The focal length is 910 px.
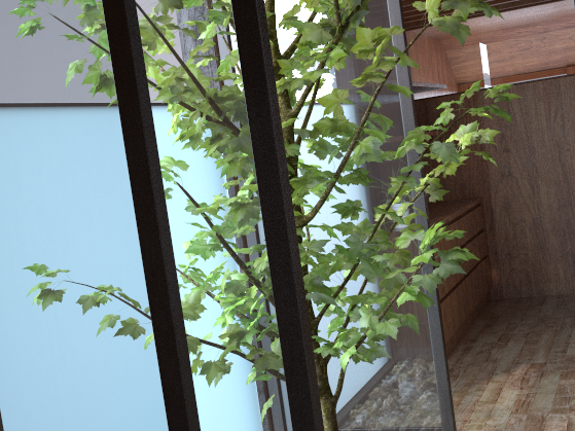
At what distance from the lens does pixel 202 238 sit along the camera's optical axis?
167 centimetres

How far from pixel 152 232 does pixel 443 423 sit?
2.32m

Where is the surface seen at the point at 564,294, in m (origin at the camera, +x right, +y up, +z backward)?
(1.98, -0.57, -6.67)

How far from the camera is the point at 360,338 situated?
2.54 m

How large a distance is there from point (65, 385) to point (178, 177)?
1.56 ft

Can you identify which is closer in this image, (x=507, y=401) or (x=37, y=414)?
(x=37, y=414)

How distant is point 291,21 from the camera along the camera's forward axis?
264 centimetres

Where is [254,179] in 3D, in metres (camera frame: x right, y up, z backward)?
(-0.06, 0.06, -1.62)

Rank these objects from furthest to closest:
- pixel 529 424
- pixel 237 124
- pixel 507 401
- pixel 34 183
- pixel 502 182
1. pixel 502 182
2. pixel 507 401
3. pixel 529 424
4. pixel 34 183
5. pixel 237 124

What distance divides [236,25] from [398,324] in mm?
1066

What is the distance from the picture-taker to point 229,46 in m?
1.61

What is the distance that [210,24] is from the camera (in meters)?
1.62

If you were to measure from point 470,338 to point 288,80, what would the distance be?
3.36 metres

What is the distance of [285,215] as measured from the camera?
1.59m

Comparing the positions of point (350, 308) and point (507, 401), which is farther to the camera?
point (507, 401)

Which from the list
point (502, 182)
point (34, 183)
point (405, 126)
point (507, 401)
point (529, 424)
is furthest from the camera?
point (502, 182)

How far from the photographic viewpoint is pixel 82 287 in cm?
172

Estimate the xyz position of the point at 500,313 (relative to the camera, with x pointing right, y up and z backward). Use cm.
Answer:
(145, -67, -632)

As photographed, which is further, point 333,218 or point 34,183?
point 333,218

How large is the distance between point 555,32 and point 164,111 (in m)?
5.44

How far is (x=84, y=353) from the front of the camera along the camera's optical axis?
1737 millimetres

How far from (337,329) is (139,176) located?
40.9 inches

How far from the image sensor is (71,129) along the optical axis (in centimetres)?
169
